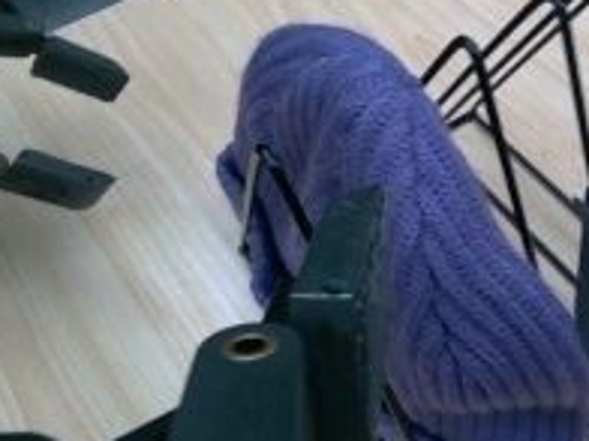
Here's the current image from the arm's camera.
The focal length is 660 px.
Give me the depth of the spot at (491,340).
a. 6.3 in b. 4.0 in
a. 6.3 in
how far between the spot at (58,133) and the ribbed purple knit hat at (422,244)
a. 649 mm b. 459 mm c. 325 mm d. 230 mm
c. 325 mm
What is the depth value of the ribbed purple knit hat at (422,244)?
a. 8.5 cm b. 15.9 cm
b. 15.9 cm
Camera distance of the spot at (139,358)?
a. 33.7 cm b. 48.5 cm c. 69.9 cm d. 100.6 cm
a. 33.7 cm
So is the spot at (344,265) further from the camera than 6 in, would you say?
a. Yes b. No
b. No
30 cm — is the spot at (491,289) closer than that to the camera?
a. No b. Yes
b. Yes
